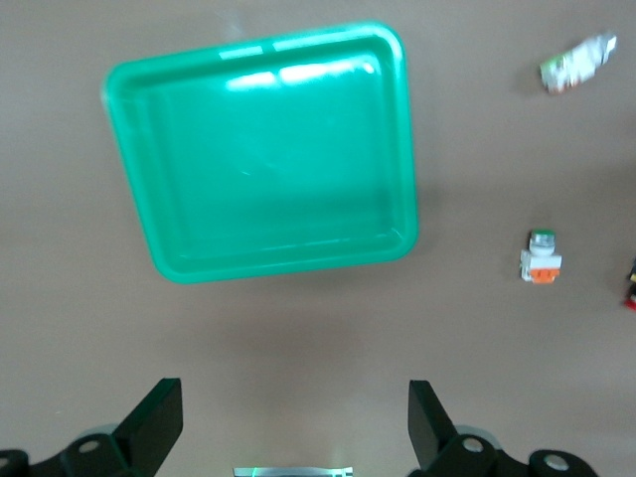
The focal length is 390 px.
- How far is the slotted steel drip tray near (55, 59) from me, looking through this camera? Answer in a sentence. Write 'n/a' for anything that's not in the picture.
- n/a
- What is the depth value of the point at (214, 148)? Answer in a sentence.
- It's 18.3 in away.
- I want to know how far the green tray near (131, 179) is from the camera. Answer in a sentence. Write 'n/a' for anything that's not in the picture.
- The camera is 17.8 in from the green tray near (131, 179).
- I want to know how far the point at (79, 117) is from the camera. Answer in a sentence.
- It's about 18.2 in away.
